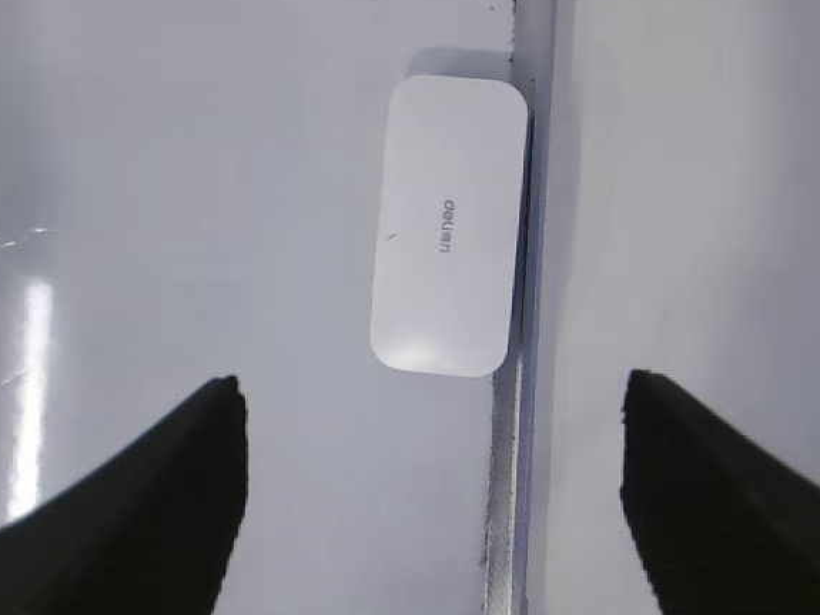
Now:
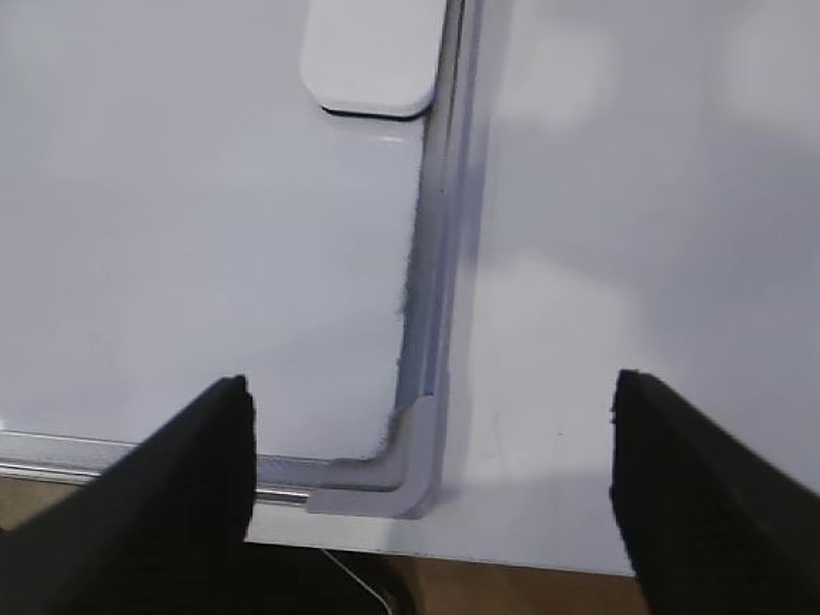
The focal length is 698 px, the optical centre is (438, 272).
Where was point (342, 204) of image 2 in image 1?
[421, 455]
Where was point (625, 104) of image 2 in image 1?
[689, 332]
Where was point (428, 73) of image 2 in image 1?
[498, 345]
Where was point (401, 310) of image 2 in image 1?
[482, 560]
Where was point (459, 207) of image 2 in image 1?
[529, 447]
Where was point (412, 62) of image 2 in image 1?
[482, 333]
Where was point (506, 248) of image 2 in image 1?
[575, 488]
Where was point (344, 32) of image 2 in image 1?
[412, 298]
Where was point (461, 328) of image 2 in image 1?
[535, 565]
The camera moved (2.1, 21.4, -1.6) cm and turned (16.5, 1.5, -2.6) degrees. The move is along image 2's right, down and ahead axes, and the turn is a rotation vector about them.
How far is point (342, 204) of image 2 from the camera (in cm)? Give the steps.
Same point in image 1: (421, 455)
Lens distortion: small
With the camera's turn undone = (421, 455) rotated by (-16.5, -1.5, 2.6) degrees = (385, 693)
Shift in y = 693 - 204 = 489 px
Pixels from centre = 693 - 272 = 421 px
Depth = (focal length * move down - pixels from centre * move ahead) / shift = (698 * 21.4 - 421 * (-1.6)) / 489 = (14937.2 - (-673.6)) / 489 = 15610.8 / 489 = 31.9 cm
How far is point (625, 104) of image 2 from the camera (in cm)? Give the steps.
Same point in image 1: (689, 332)
Lens distortion: small
With the camera's turn undone = (689, 332) rotated by (-16.5, -1.5, 2.6) degrees = (678, 556)
Shift in y = 556 - 104 = 452 px
Pixels from centre = 556 - 272 = 284 px
Depth = (focal length * move down - pixels from centre * move ahead) / shift = (698 * 21.4 - 284 * (-1.6)) / 452 = (14937.2 - (-454.4)) / 452 = 15391.6 / 452 = 34.1 cm
